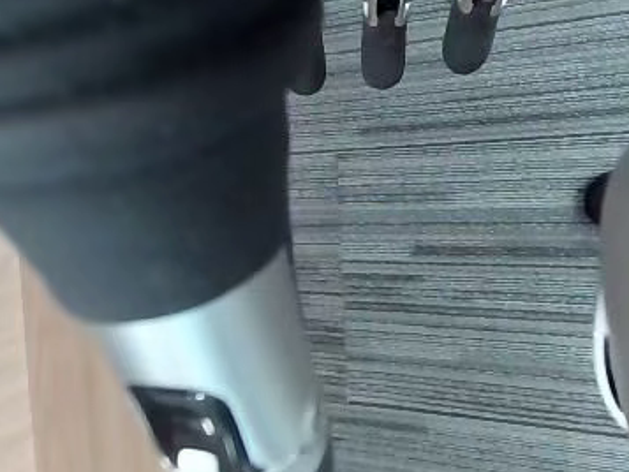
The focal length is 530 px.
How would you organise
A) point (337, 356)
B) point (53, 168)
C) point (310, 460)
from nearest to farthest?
point (53, 168), point (310, 460), point (337, 356)

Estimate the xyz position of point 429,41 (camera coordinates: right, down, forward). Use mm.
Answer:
(130, -222, 592)

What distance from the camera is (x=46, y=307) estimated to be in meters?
0.763

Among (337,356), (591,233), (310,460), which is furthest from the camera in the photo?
(337,356)

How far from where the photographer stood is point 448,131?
0.598m

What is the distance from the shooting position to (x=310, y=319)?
70.9 centimetres

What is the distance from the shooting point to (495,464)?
0.630 metres

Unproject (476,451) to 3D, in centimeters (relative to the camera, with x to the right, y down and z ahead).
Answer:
(19.0, 25.2, 63.8)

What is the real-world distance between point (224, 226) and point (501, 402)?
2.081 feet

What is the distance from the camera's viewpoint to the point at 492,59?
0.566 meters

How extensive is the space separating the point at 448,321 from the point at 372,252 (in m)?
0.120

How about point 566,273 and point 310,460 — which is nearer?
point 310,460

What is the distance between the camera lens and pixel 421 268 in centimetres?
63.5

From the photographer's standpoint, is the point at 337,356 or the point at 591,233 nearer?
the point at 591,233

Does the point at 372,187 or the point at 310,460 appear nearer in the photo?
the point at 310,460

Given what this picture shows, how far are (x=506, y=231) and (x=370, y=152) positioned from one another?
0.182 m

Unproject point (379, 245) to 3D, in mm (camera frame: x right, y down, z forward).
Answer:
(80, 10, 654)

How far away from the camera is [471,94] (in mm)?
581

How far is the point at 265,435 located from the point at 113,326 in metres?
0.024

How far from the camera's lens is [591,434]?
22.88 inches

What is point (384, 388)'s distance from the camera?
676 millimetres

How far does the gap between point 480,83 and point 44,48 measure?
591 millimetres

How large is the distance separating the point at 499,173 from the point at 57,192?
585mm
